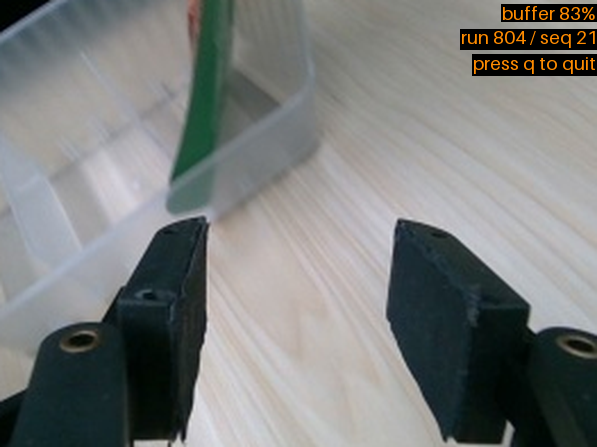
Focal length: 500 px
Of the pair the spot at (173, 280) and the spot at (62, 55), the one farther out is the spot at (62, 55).
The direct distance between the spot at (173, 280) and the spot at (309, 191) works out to two hundred nine millimetres.
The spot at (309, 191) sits two hundred eighty-one millimetres from the camera.
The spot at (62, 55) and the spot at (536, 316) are two hundred ninety-six millimetres apart.
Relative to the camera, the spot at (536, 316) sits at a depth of two hundred eighteen millimetres.
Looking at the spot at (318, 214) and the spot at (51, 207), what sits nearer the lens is the spot at (318, 214).
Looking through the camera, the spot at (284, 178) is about two hundred ninety millimetres away.
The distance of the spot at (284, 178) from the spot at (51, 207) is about one hundred sixty-one millimetres.
